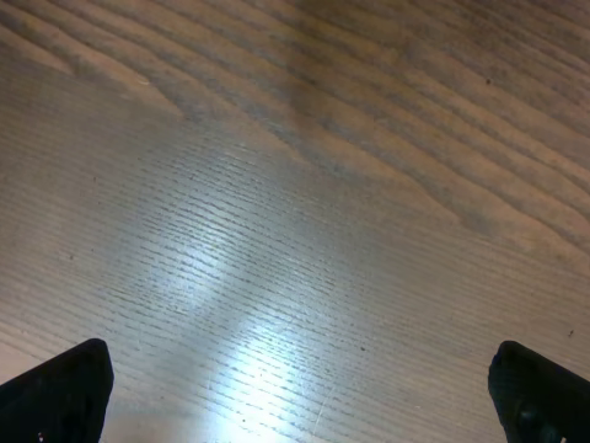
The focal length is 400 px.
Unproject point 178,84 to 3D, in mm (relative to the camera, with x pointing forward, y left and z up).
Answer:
(206, 60, 71)

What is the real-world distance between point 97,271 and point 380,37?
205mm

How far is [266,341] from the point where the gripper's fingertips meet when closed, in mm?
158

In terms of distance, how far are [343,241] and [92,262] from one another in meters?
0.148

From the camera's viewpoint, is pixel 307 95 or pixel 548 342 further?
pixel 548 342

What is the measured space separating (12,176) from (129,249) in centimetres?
7.6

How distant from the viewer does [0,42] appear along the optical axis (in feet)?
0.671

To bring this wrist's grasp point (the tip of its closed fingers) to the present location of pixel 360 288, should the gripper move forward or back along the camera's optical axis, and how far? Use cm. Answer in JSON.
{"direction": "forward", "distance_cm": 13.9}

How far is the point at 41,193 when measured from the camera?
0.742ft

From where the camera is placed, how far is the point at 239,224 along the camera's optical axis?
0.226 metres

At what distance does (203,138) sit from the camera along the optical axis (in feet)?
0.701

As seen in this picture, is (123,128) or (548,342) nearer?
(123,128)

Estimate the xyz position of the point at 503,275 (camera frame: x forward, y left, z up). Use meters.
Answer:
(0.229, -0.121, -0.031)

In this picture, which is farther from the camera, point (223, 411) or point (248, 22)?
point (223, 411)

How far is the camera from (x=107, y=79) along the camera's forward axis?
8.16 inches

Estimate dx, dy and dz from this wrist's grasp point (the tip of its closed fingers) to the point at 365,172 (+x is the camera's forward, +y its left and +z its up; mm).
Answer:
(120, -39, 60)

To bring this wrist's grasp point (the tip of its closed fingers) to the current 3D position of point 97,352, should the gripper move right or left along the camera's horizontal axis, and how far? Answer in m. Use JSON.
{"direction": "left", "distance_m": 0.048}

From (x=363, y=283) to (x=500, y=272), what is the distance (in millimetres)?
79

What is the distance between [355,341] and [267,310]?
0.189 ft

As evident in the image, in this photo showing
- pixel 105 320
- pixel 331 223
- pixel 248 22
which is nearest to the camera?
pixel 248 22

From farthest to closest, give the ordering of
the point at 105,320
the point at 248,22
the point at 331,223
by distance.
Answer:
the point at 105,320 > the point at 331,223 > the point at 248,22

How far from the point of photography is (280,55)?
201 mm

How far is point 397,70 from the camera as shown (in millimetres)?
201

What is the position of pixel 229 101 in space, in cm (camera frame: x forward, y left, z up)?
(20.8, 3.4, 6.2)

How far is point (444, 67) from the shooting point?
0.654ft

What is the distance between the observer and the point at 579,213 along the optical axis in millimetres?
217

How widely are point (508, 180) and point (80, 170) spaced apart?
0.770ft
